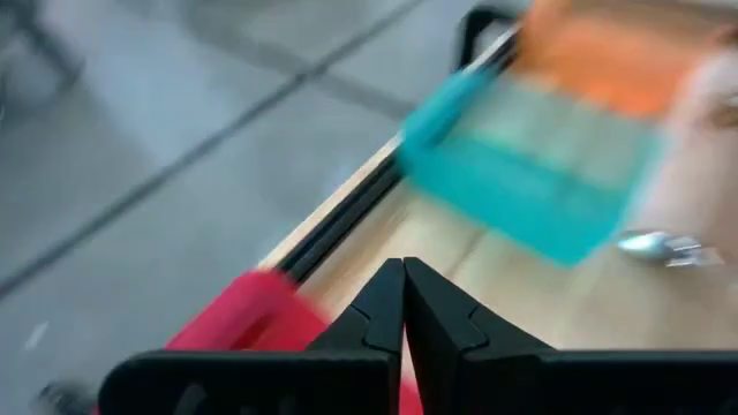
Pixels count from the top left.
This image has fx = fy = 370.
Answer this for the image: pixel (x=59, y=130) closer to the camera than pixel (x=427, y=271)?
no

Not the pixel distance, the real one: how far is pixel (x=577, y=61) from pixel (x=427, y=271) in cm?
43

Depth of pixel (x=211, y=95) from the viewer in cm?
210

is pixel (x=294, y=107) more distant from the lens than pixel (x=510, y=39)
yes

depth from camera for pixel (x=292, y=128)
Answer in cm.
186

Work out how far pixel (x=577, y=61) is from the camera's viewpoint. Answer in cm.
42

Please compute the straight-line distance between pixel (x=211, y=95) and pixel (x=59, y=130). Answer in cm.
80

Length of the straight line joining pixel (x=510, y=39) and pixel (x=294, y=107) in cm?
162

